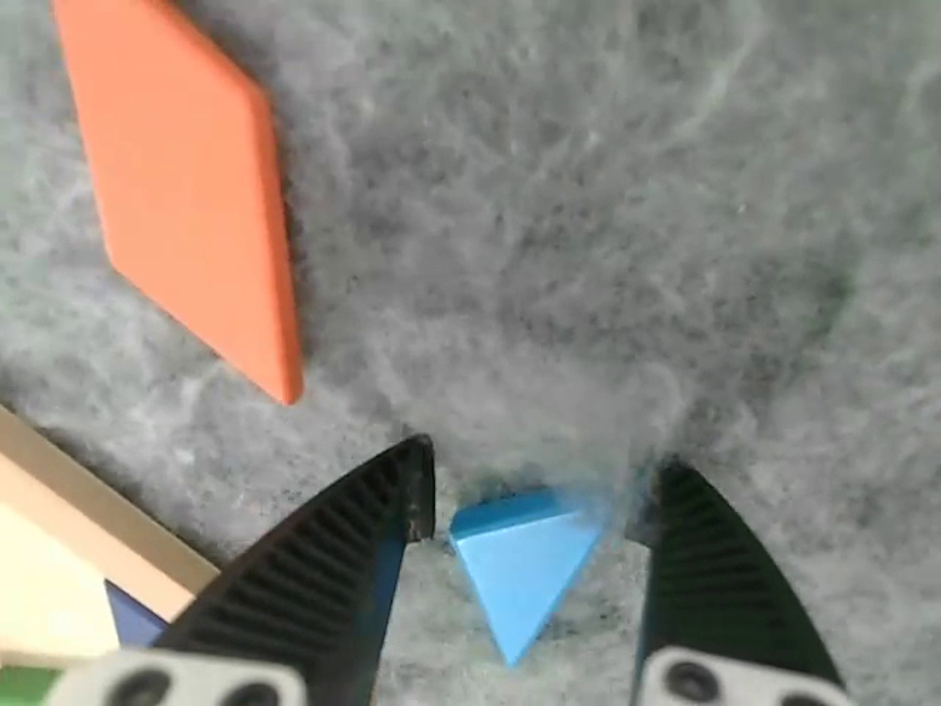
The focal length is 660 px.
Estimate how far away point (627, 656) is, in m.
0.14
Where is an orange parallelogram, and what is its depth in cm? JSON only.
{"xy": [185, 186], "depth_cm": 9.6}
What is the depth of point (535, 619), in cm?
12.4
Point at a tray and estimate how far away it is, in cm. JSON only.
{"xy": [87, 514], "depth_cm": 12.1}
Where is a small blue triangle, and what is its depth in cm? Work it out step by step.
Position in the image: (524, 553)
Edges: (476, 592), (599, 536)
Size in the image = √((599 - 476)² + (592 - 536)²) = 135 px
Actual size ≈ 2.5 cm
Distance = focal length · actual size / size in the image = 660 · 2.5 / 135 = 12.2 cm
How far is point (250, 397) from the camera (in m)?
0.12
